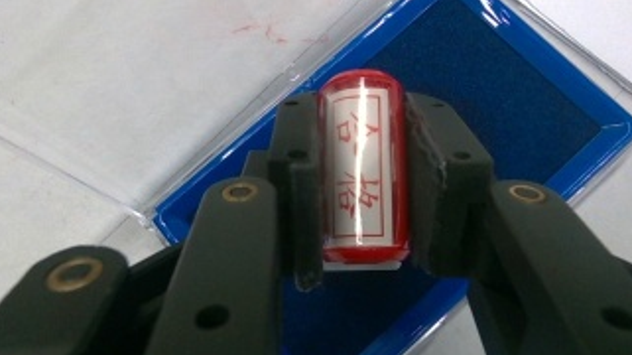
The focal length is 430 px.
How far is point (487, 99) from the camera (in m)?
0.136
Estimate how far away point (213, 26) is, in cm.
16.6
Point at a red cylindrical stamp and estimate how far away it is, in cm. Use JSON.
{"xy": [361, 97], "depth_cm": 10.7}
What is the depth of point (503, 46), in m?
0.138
